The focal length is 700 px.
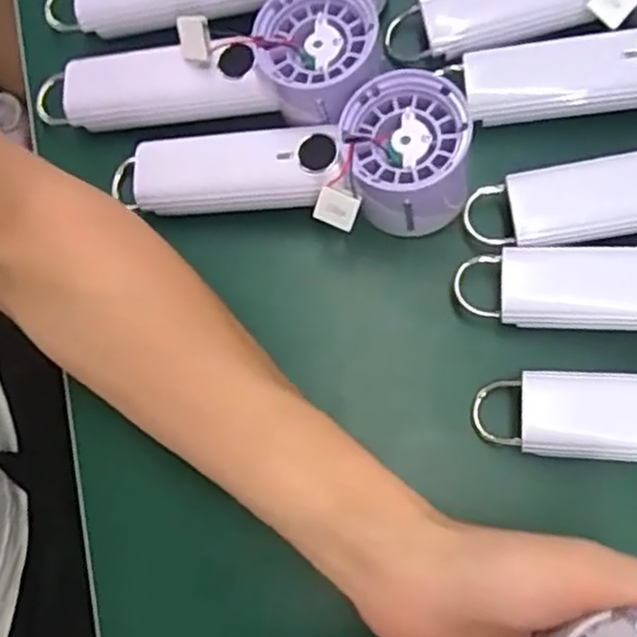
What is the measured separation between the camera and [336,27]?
35.4cm

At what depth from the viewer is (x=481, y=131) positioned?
15.35 inches

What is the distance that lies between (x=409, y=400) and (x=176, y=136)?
0.191m

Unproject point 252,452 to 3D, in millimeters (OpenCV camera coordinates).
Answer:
(-28, 57, 294)

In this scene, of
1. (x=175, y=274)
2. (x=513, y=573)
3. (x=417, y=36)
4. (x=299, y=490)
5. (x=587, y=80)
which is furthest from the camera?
(x=417, y=36)

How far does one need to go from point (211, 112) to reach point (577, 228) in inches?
7.84

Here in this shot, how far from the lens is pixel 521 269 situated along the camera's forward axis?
355 millimetres

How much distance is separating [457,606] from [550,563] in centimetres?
3.9

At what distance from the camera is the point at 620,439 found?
0.330 metres

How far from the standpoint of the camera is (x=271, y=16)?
0.358 metres

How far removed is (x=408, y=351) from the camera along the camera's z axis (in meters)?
0.392

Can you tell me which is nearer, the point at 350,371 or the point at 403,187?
the point at 403,187

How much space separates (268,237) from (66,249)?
0.123 meters

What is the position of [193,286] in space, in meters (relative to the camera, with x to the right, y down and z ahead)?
(-0.059, -0.015, 0.328)

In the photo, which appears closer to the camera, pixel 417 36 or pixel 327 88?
pixel 327 88

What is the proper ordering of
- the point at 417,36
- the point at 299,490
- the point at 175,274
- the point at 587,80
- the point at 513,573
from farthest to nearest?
the point at 417,36
the point at 587,80
the point at 175,274
the point at 299,490
the point at 513,573

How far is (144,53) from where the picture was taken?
38.1 centimetres

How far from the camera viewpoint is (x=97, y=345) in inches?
12.43

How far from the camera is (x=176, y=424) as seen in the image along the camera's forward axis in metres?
0.310

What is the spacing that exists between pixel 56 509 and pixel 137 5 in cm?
36.7

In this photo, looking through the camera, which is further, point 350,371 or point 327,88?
point 350,371

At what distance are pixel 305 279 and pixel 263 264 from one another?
0.085ft

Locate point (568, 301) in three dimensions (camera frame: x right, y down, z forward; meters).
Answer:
(0.123, -0.008, 0.348)
